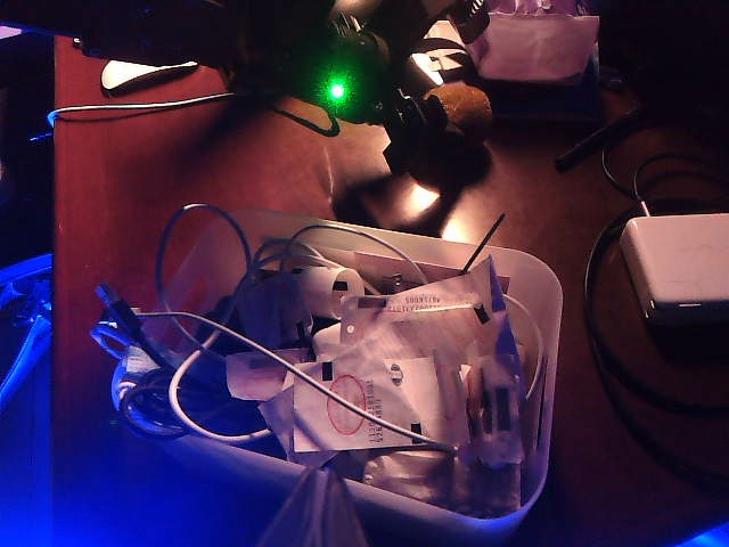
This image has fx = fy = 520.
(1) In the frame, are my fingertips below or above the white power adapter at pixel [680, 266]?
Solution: below
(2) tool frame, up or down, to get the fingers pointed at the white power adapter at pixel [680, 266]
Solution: down
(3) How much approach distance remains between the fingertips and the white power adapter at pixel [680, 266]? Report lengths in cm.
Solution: 24.5 cm
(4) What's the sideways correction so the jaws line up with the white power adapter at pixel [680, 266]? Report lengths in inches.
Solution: right by 8.4 in
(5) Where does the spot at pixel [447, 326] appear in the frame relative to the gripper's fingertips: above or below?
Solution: above
